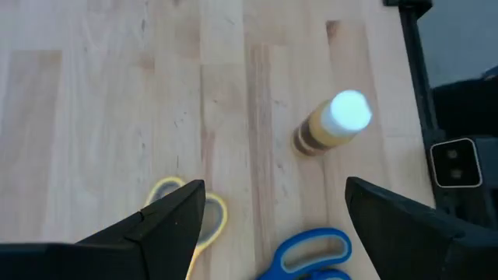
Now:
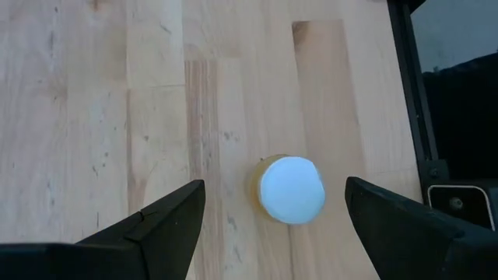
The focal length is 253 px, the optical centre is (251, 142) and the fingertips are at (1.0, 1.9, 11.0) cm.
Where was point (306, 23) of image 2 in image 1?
[336, 22]
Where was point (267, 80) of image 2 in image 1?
[307, 63]
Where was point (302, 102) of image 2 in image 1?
[333, 81]
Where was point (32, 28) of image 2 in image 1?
[129, 17]
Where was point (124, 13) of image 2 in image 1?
[198, 7]
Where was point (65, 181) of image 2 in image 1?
[153, 131]
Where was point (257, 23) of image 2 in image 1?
[299, 20]
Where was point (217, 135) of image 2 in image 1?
[270, 102]
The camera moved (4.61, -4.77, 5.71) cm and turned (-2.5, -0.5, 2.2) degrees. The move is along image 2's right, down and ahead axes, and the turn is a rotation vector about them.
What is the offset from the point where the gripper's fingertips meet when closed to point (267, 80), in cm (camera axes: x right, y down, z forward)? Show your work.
In image 1: (307, 63)
Lens distortion: small
Without the rotation = (307, 63) rotated by (2.5, 0.5, -2.2) degrees = (307, 48)
Parallax in x = 307 - 267 = 40 px
Pixels from centre = 307 - 251 = 56 px
Depth = (focal length * move right - pixels from centre * move ahead) / parallax = (253 * 4.61 - 56 * 5.71) / 40 = (1166.33 - 319.76) / 40 = 846.57 / 40 = 21.2 cm
Right of the camera = (x - centre x) * depth / focal length = (267 - 251) * 21.2 / 253 = 1.3 cm
Down from the camera = (y - centre y) * depth / focal length = (80 - 142) * 21.2 / 253 = -5.2 cm
Offset = (right, down, depth) - fingertips = (1.3, -5.2, 21.2) - (1.0, 1.9, 11.0) = (0.3, -7.1, 10.2) cm
Would closing now pinch that exact spot? no
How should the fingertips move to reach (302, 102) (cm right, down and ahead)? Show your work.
In image 1: (333, 81)
Lens distortion: small
Without the rotation = (333, 81) rotated by (2.5, 0.5, -2.2) degrees = (334, 66)
Parallax in y = 66 - 102 = -36 px
Pixels from centre = 66 - 142 = -76 px
Depth = (focal length * move down - pixels from centre * move ahead) / parallax = (253 * (-4.77) - (-76) * 5.71) / (-36) = (-1206.81 - (-433.96)) / (-36) = -772.85 / (-36) = 21.5 cm
Right of the camera = (x - centre x) * depth / focal length = (302 - 251) * 21.5 / 253 = 4.3 cm
Down from the camera = (y - centre y) * depth / focal length = (102 - 142) * 21.5 / 253 = -3.4 cm
Offset = (right, down, depth) - fingertips = (4.3, -3.4, 21.5) - (1.0, 1.9, 11.0) = (3.3, -5.3, 10.5) cm
Would closing now pinch that exact spot? no
